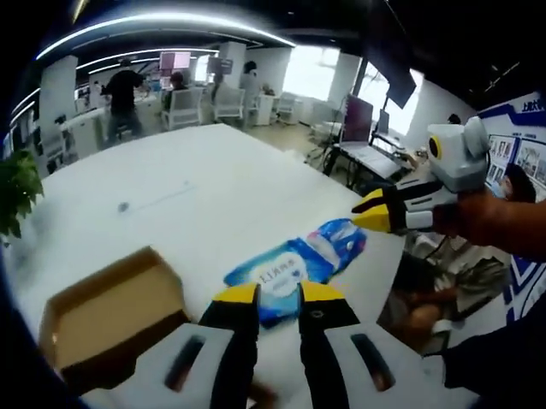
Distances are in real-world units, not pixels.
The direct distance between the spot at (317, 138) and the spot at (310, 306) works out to 2.58 m.
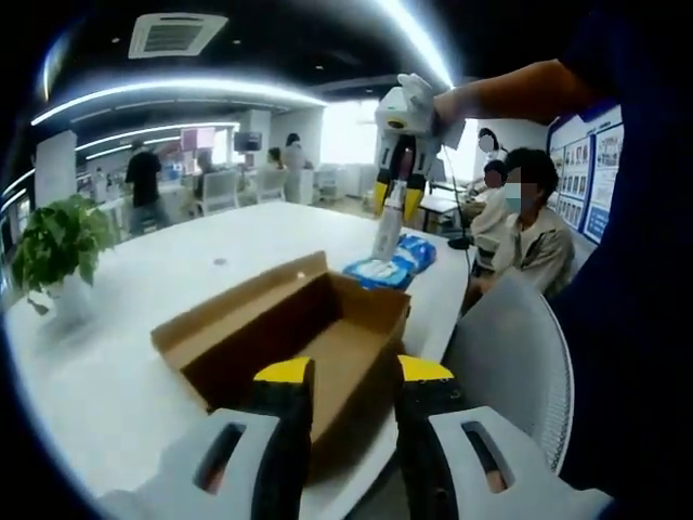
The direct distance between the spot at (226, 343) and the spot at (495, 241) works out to 1.79 m.
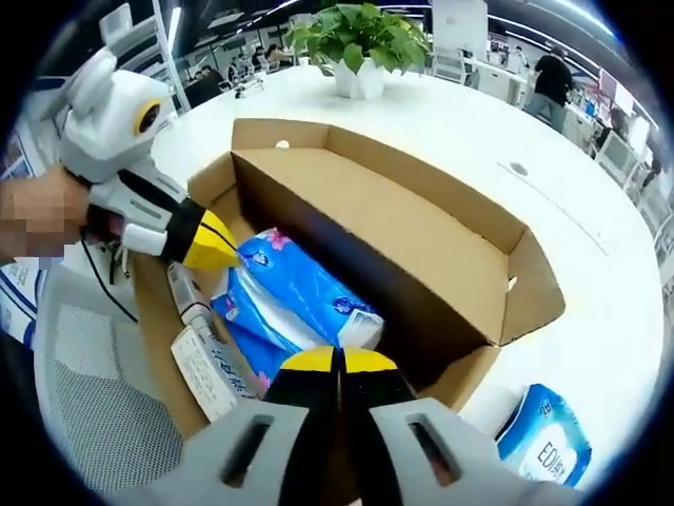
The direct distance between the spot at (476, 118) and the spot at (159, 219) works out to 0.65 m.
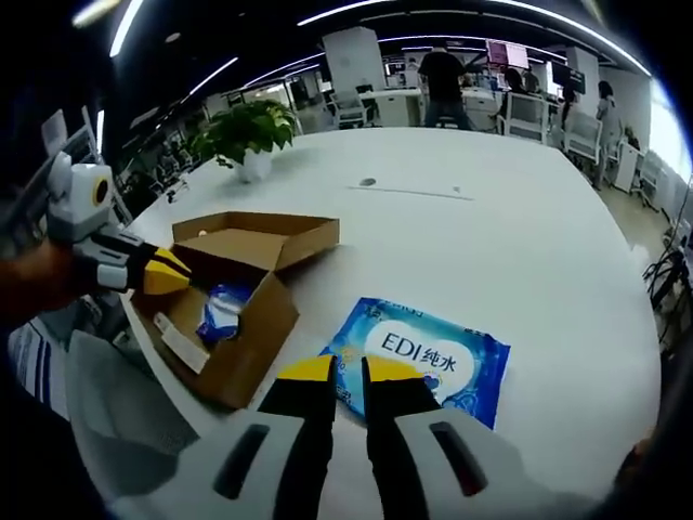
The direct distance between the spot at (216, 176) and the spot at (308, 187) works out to 0.78 m.
